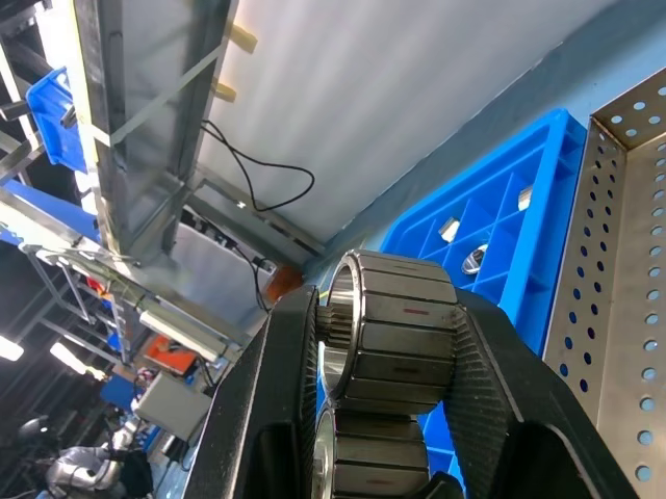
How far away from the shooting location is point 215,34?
0.605 m

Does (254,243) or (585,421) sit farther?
(254,243)

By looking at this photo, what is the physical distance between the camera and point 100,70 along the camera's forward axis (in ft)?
1.465

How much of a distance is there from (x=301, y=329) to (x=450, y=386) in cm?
3.3

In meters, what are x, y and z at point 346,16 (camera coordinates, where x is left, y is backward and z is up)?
(-0.026, -0.592, 0.339)

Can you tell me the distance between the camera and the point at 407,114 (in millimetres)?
698

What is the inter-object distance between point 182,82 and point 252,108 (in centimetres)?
24.5

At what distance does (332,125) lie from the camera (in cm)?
78.7

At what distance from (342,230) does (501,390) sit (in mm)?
974

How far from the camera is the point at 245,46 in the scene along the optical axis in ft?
2.281

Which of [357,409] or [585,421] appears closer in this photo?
[585,421]

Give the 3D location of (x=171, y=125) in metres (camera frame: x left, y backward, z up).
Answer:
(0.285, -0.746, 0.227)

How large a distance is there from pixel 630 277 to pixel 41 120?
2.860ft

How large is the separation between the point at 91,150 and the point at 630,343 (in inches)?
24.94

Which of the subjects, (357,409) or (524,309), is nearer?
(357,409)

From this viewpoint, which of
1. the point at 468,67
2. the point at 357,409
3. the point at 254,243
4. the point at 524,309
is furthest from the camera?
the point at 254,243

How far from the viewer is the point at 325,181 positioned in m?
0.932

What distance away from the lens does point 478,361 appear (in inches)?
2.78

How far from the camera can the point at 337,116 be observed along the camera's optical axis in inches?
30.07

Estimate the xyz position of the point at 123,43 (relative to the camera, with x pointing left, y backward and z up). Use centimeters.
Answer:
(23.0, -45.8, 23.3)

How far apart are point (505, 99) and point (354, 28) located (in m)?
0.241

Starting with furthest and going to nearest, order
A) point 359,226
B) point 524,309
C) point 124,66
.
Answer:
point 359,226 > point 124,66 > point 524,309

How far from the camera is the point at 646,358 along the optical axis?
0.694ft
